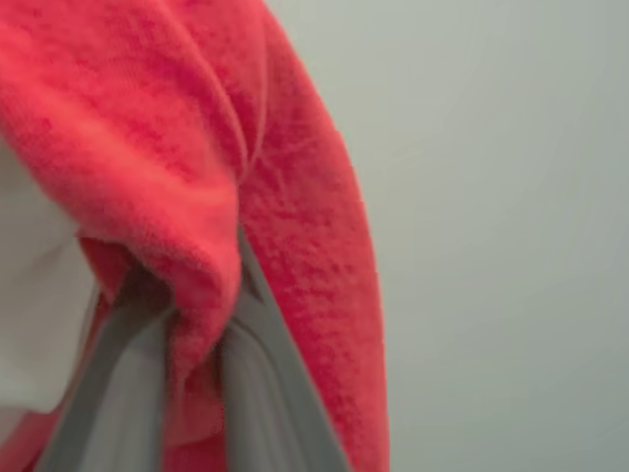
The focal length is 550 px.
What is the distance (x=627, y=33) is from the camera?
48.2 cm

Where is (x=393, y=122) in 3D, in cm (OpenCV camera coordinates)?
(7.5, -11.3, 56.3)

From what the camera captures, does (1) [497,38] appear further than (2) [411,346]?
No

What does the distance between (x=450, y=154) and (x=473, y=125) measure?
3.3 cm

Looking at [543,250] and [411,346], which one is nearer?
[543,250]

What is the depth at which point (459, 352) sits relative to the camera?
620 millimetres

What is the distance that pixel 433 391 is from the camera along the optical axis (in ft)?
2.111

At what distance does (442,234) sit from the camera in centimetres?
58.4

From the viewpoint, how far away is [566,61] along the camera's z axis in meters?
0.501

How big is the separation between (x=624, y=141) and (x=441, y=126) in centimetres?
14.1

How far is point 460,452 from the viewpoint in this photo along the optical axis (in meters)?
0.655

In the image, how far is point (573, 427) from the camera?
0.605 meters

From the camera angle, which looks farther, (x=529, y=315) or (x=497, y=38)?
(x=529, y=315)

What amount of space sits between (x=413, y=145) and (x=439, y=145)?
0.075 ft

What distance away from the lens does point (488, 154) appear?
547 mm

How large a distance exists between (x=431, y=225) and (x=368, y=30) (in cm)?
20.2

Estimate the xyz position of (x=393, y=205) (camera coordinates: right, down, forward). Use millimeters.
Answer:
(78, -32, 590)

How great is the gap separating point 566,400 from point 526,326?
84mm

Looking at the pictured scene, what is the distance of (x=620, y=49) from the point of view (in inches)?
19.17

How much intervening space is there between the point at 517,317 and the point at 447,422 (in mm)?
149

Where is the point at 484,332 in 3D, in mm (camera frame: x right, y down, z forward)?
(166, 97, 603)
